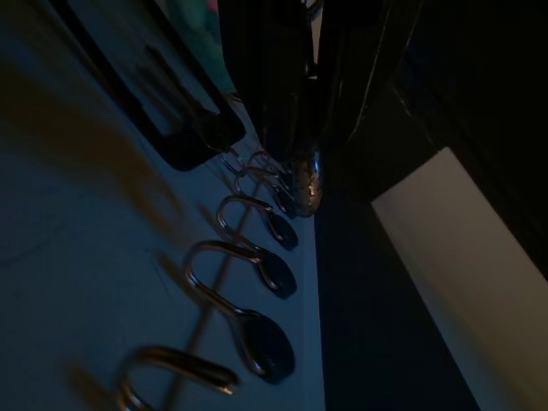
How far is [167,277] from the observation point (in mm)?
96

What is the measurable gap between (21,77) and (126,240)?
0.048 m

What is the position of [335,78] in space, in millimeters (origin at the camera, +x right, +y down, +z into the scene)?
(12, -24, 73)

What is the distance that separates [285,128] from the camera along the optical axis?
0.088 metres

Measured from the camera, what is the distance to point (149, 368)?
2.93 inches

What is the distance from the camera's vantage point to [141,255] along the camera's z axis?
9.3cm

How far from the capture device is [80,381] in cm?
6.2

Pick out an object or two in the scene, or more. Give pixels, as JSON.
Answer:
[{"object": "ring", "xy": [306, 181]}, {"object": "hooks", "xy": [278, 274]}]

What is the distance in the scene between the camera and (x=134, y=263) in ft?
0.293

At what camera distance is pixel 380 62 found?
0.072 metres

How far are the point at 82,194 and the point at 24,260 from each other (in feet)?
0.080

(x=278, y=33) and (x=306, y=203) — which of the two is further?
(x=306, y=203)

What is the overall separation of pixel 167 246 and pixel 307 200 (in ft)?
0.128

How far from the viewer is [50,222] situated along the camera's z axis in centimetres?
7.7

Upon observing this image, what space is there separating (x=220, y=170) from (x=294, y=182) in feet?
0.210

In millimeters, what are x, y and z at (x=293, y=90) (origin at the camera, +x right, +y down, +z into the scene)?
(4, -23, 78)

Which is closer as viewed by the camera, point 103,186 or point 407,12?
point 407,12

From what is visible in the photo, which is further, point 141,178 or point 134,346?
point 141,178
